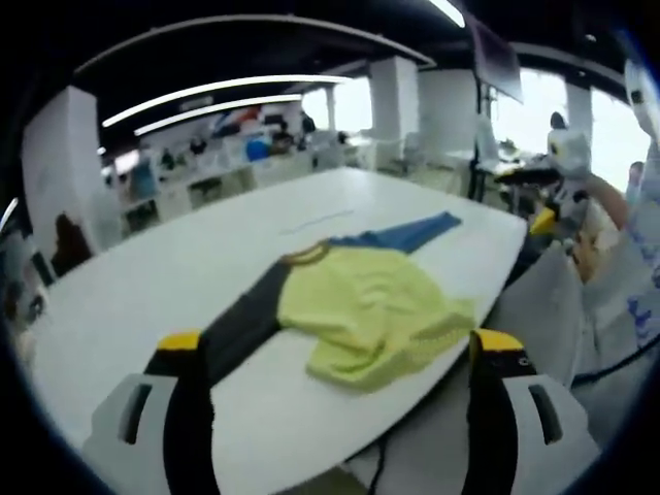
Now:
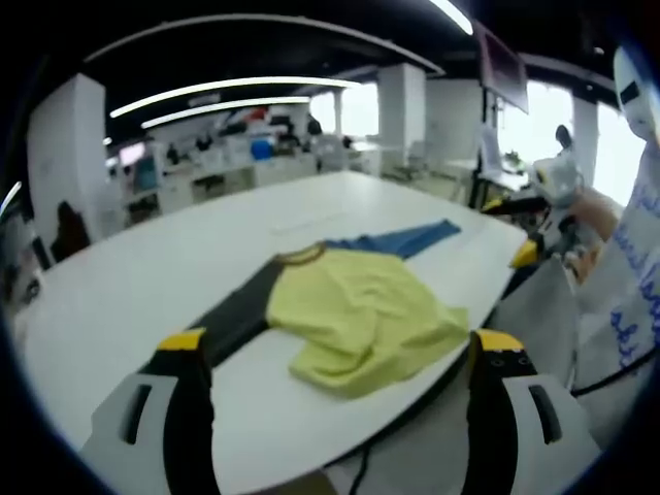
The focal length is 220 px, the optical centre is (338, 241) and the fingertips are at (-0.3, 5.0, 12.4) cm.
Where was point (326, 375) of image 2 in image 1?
[341, 372]
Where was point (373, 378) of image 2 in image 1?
[387, 372]
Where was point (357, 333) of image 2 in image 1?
[368, 329]
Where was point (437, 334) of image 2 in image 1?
[446, 325]
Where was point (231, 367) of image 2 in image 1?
[247, 369]
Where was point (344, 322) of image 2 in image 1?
[355, 319]
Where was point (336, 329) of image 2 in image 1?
[348, 326]
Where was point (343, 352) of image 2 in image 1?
[356, 348]
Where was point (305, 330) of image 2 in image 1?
[318, 329]
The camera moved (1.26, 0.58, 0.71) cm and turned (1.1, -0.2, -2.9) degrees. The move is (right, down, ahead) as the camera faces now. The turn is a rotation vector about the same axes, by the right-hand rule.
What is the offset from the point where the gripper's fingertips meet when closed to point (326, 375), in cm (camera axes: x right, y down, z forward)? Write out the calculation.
Match in image 1: (341, 372)
Lens distortion: too large to triangulate
Depth: about 25.6 cm
Right of the camera: about -1.6 cm
Down from the camera: about 18.2 cm
Offset = (right, down, depth) - fingertips = (-1.6, 18.2, 25.6) - (-0.3, 5.0, 12.4) = (-1.3, 13.2, 13.2) cm
Is that point where the fingertips would close? no
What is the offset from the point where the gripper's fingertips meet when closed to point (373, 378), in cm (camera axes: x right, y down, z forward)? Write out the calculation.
Match in image 1: (387, 372)
Lens distortion: too large to triangulate
Depth: about 25.0 cm
Right of the camera: about 4.8 cm
Down from the camera: about 18.5 cm
Offset = (right, down, depth) - fingertips = (4.8, 18.5, 25.0) - (-0.3, 5.0, 12.4) = (5.1, 13.5, 12.6) cm
Is that point where the fingertips would close? no
